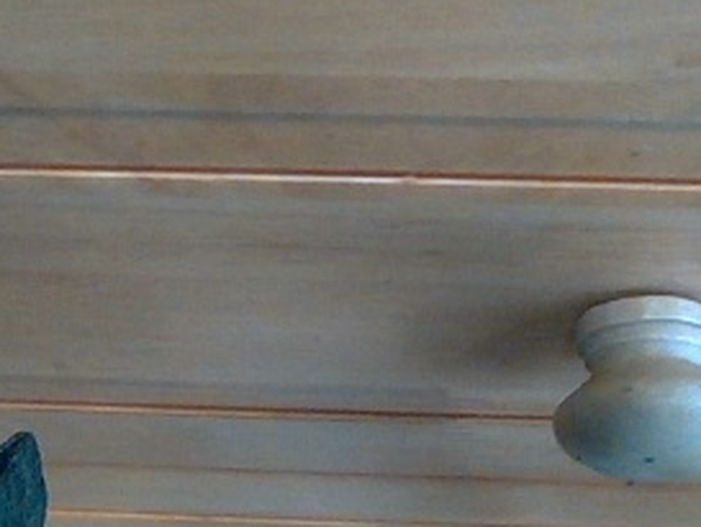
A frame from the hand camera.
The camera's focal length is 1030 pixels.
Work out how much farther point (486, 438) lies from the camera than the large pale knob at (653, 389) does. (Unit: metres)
Point (486, 438) sits 0.055 metres further back.

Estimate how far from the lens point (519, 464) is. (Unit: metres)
About 0.185 metres.

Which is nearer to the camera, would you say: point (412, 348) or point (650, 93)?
Point (650, 93) is in front.

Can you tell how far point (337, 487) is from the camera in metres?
The depth is 0.202 metres.

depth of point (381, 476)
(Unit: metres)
Close to 0.195 metres.

